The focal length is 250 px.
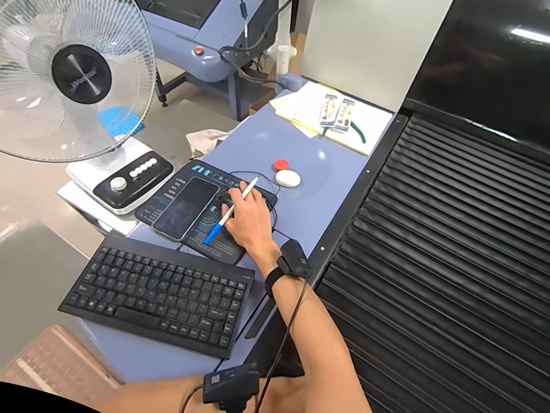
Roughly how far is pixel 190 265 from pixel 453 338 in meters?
0.507

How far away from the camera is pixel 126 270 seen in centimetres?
45.1

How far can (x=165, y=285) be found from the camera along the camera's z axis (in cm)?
44.1

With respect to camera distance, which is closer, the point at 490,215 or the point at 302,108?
the point at 490,215

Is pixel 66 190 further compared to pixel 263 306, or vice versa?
pixel 66 190

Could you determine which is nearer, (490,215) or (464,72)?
(490,215)

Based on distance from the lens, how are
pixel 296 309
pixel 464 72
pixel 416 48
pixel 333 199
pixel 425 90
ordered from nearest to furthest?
pixel 296 309, pixel 333 199, pixel 416 48, pixel 464 72, pixel 425 90

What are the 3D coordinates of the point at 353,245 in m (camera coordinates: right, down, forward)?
(0.175, 0.086, 0.557)

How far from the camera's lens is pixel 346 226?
0.577m

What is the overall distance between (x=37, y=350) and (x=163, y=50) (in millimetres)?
1277

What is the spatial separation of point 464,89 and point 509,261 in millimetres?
1203

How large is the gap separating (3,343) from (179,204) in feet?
2.405

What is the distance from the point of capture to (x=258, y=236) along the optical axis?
1.592ft

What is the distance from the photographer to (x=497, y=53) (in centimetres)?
120.1

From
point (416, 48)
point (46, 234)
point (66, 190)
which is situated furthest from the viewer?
point (66, 190)

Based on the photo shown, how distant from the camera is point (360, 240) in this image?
56.7cm

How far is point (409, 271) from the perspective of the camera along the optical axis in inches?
21.52

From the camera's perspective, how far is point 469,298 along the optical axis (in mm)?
507

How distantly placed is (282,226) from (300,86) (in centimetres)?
54.9

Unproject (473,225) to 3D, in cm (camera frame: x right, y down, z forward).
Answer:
(47.9, 4.6, 60.5)

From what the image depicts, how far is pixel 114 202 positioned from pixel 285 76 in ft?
2.328

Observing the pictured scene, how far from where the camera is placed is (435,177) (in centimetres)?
69.1

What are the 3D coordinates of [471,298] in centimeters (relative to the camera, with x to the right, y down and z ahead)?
(39.7, 18.6, 50.6)
